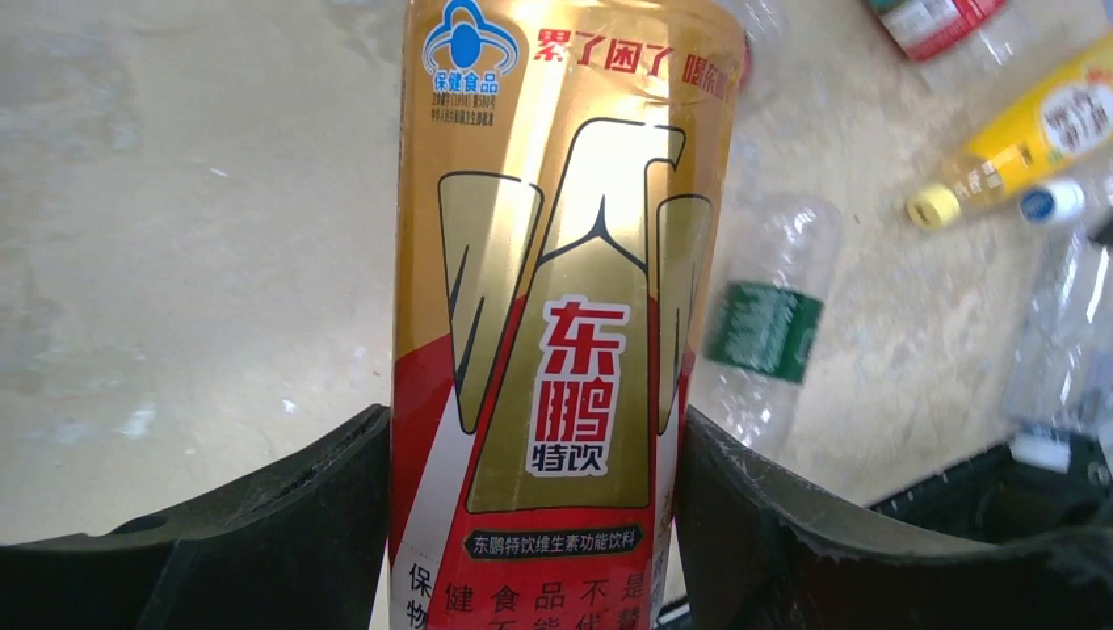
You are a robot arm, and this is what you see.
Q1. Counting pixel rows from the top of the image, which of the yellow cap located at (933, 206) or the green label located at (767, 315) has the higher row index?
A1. the green label

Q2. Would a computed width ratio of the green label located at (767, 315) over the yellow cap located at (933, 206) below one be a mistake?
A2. yes

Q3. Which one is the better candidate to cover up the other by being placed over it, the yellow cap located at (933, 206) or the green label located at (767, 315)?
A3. the green label

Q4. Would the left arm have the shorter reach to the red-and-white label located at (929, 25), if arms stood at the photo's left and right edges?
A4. no

